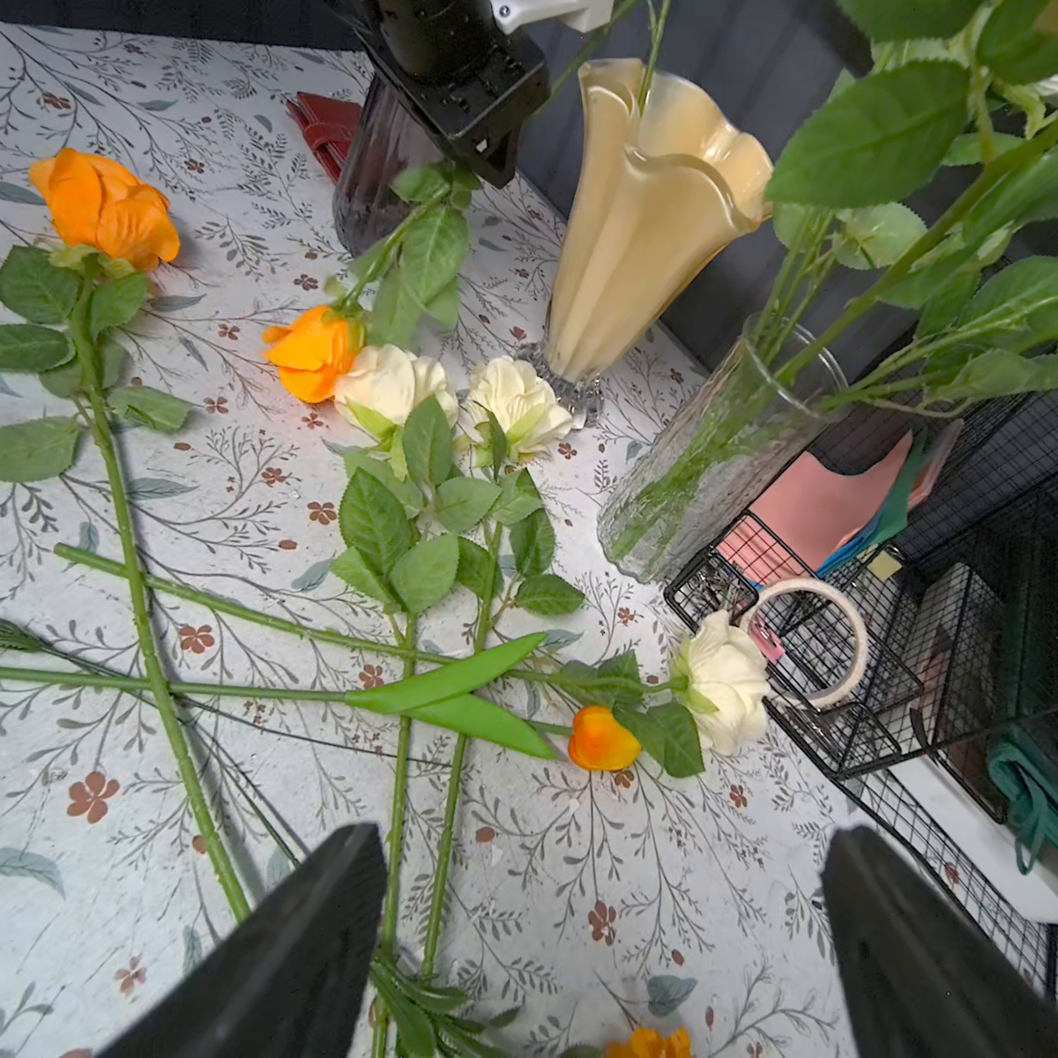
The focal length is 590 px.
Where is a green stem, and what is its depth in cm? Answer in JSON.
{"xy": [76, 324], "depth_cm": 34.1}
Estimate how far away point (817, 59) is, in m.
0.517
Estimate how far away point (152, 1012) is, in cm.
6.5
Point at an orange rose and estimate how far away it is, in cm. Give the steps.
Pixel: (105, 207)
Opposite edges: (92, 245), (120, 165)
Span in the image = sqrt((120 - 92)^2 + (245 - 165)^2) = 85 px
Physical span ≈ 5.2 cm
Depth = focal length * physical span / span in the image = 590 * 5.2 / 85 = 36.1 cm
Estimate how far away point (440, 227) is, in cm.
37.4
